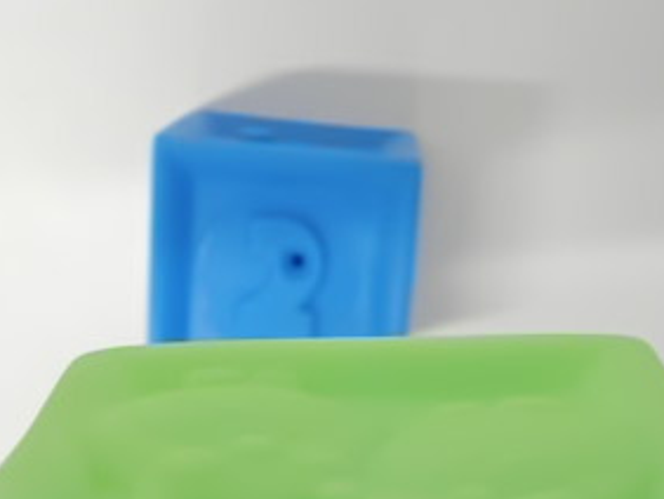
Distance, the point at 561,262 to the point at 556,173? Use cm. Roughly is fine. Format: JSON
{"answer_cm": 2}
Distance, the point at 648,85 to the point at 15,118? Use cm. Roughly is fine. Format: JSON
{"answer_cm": 15}
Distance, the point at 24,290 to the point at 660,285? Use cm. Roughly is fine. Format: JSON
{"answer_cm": 16}
